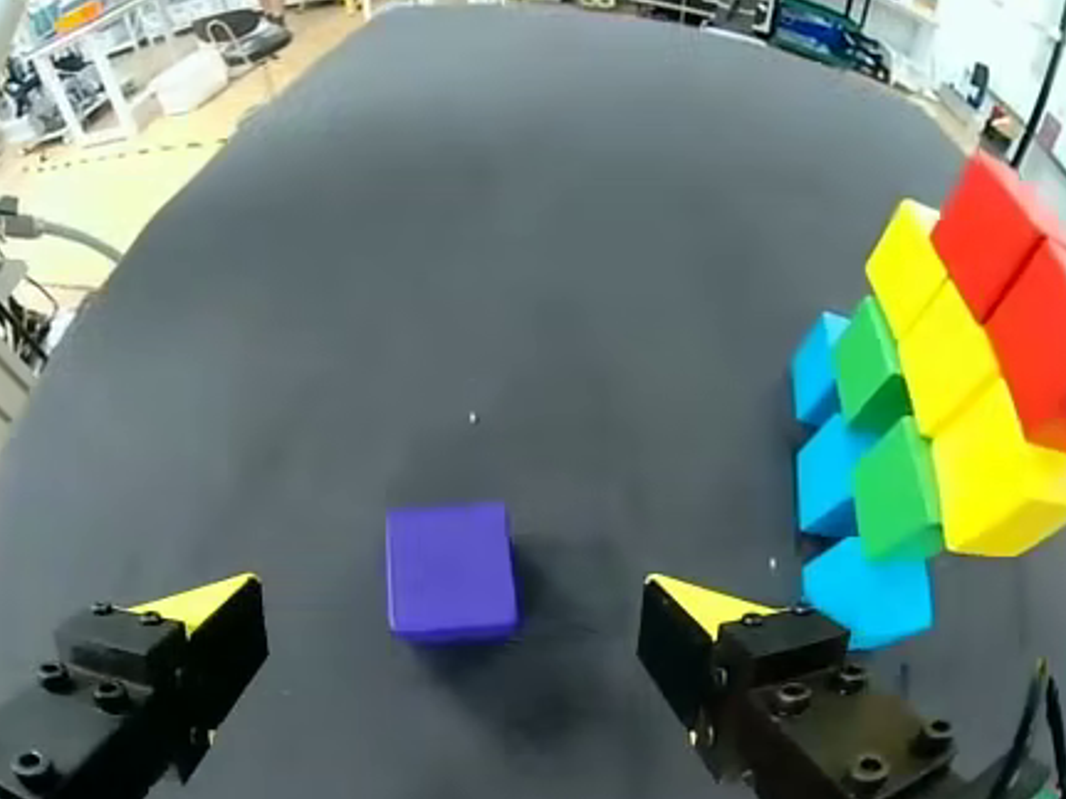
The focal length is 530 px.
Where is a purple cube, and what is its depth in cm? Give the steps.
Position in the image: (451, 570)
Edge pixels: (387, 580), (512, 570)
Apparent size = sqrt((512 - 387)^2 + (580 - 570)^2) = 125 px
Physical size: about 2.9 cm
Depth = focal length * physical size / apparent size = 530 * 2.9 / 125 = 12.3 cm
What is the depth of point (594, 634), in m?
0.131
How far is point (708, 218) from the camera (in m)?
0.228
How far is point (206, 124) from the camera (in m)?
2.023
